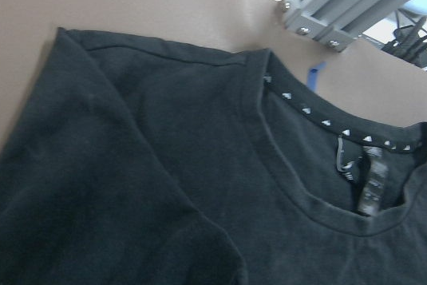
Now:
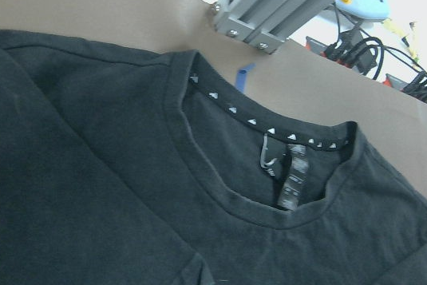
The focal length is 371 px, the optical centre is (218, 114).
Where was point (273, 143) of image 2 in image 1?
[348, 145]
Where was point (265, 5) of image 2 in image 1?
[343, 0]
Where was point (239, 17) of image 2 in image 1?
[311, 14]
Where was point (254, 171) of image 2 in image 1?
[331, 174]
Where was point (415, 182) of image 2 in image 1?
out of view
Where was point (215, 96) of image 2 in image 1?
[289, 96]
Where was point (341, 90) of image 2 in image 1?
[411, 89]
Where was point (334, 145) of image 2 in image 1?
[408, 147]
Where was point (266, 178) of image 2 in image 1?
[344, 182]
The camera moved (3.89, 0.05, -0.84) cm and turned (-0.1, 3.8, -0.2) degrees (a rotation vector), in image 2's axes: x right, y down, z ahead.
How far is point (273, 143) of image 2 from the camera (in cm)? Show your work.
Same point in image 1: (348, 145)
Lens distortion: small
Corrected for the turn = (348, 145) rotated by (0.1, -3.8, 0.2) degrees = (321, 144)
Parallax in x = 321 - 273 = 48 px
Pixels from centre = 321 - 218 = 103 px
Depth = (focal length · move right - pixels from centre · move ahead) / parallax = (371 · 3.89 - 103 · (-0.84)) / 48 = (1443.19 - (-86.52)) / 48 = 1529.71 / 48 = 31.9 cm
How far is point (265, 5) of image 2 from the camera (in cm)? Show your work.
Same point in image 1: (343, 0)
Lens distortion: small
Corrected for the turn = (343, 0) rotated by (0.1, -3.8, 0.2) degrees = (317, 2)
Parallax in x = 317 - 265 = 52 px
Pixels from centre = 317 - 218 = 99 px
Depth = (focal length · move right - pixels from centre · move ahead) / parallax = (371 · 3.89 - 99 · (-0.84)) / 52 = (1443.19 - (-83.16)) / 52 = 1526.35 / 52 = 29.4 cm
